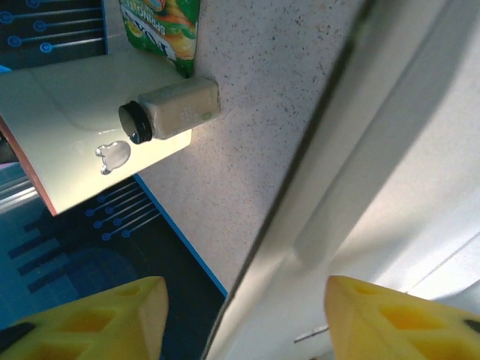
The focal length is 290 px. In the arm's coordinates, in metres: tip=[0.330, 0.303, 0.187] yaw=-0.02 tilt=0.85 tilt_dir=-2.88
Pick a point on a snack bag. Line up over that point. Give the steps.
Snack bag: pixel (160, 26)
Spot straight below the gripper: (446, 119)
Offset right in the picture ~ -0.280 m
Offset up in the picture ~ 0.023 m
Picture right, in the arm's axes = (cos(yaw), sin(yaw)) = (cos(-0.02), sin(-0.02)) = (1.000, -0.020)
Picture up, in the arm's axes = (-sin(yaw), cos(yaw)) = (0.020, 1.000)
Move = offset right * picture right + offset up * picture up = -0.280 * (1.000, -0.020) + 0.023 * (0.020, 1.000) = (-0.280, 0.029) m
Goal = tip + move = (0.330, 0.303) + (-0.280, 0.029) = (0.050, 0.332) m
Distance to move = sqrt((-0.280)**2 + 0.029**2) = 0.281 m
Already lined up (within 0.02 m)? 0.281 >= 0.02, so no
